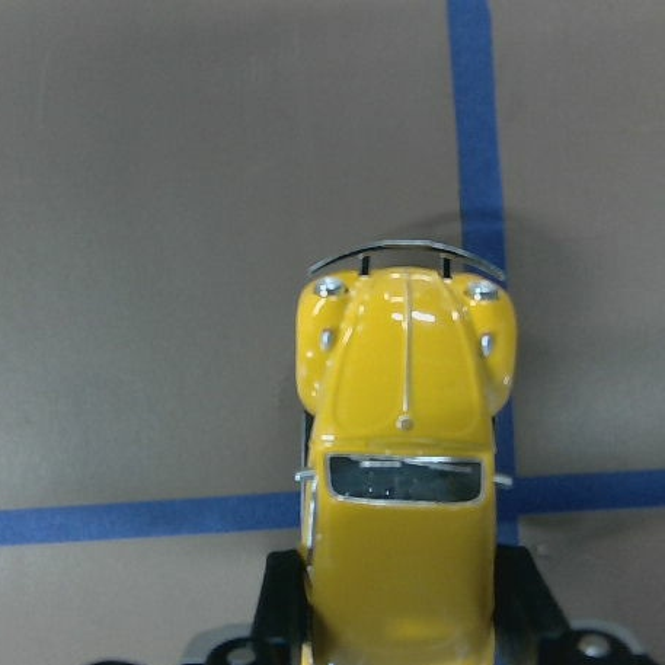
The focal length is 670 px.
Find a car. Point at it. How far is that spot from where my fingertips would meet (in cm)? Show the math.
Where the fingertips would meet: pixel (395, 593), depth ≈ 16.0 cm
Car: pixel (406, 438), depth ≈ 13.2 cm
Forward = object depth - fingertip depth = 13.2 - 16.0 = -2.8 cm
Right of the fingertips ≈ 0.0 cm
Down from the fingertips ≈ -4.0 cm
Total distance = sqrt(forward^2 + right^2 + down^2) = sqrt((-2.8)^2 + 0.0^2 + (-4.0)^2) = 4.9 cm
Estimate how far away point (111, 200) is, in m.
0.17
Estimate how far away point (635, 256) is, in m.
0.17
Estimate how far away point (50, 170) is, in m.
0.17
